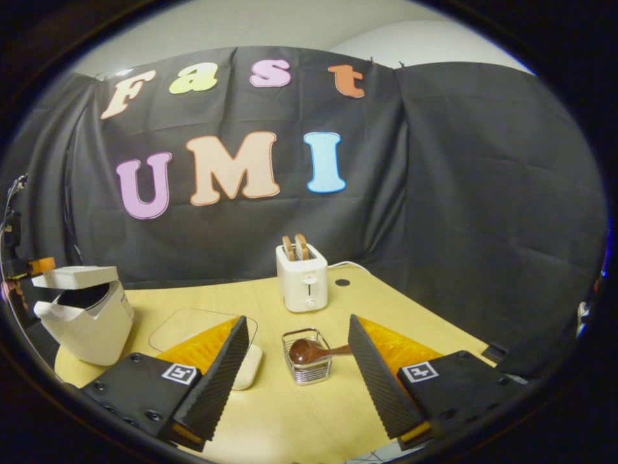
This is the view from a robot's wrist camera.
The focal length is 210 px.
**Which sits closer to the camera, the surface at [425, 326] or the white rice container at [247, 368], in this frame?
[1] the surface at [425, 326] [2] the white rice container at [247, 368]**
[2]

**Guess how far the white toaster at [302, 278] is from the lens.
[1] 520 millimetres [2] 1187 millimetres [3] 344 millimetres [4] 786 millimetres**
[1]

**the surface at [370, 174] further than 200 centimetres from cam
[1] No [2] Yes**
[1]

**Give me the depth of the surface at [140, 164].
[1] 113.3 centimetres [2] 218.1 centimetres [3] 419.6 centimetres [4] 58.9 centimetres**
[4]

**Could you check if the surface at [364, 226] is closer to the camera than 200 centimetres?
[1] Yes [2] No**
[1]

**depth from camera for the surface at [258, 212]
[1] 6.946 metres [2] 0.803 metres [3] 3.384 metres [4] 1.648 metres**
[2]

